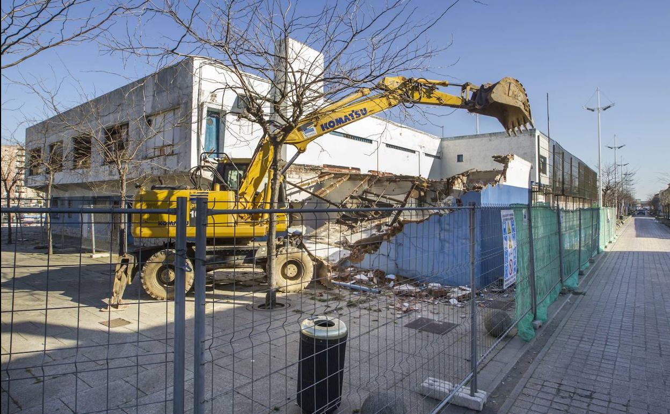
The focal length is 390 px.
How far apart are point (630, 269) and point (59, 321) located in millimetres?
14358

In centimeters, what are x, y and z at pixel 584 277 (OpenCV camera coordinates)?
(646, 183, 1016)

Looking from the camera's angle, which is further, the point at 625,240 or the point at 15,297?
the point at 625,240

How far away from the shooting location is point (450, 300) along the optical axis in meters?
7.53

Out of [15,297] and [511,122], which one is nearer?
[15,297]

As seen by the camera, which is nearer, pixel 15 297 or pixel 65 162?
pixel 15 297

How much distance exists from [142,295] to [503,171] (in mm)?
12572

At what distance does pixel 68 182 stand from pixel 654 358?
22984 millimetres

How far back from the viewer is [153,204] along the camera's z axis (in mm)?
7676

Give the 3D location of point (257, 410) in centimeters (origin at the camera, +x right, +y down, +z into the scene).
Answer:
(-73, 193, 373)

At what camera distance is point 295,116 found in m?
7.38

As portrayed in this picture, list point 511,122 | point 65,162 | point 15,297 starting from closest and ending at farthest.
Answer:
point 15,297
point 511,122
point 65,162

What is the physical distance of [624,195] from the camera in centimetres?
5525

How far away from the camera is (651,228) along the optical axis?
1266 inches

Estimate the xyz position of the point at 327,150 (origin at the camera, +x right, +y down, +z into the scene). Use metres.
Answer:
(-0.36, -2.78, 19.50)

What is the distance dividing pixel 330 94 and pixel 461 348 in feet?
15.7

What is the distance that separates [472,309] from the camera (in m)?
3.87

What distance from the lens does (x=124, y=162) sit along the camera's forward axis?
472 inches

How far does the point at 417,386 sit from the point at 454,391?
45 cm

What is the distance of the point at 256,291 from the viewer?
1909 mm

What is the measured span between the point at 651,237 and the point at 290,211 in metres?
28.5

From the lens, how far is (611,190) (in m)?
41.5

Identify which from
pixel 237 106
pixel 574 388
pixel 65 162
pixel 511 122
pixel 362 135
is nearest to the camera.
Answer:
pixel 574 388
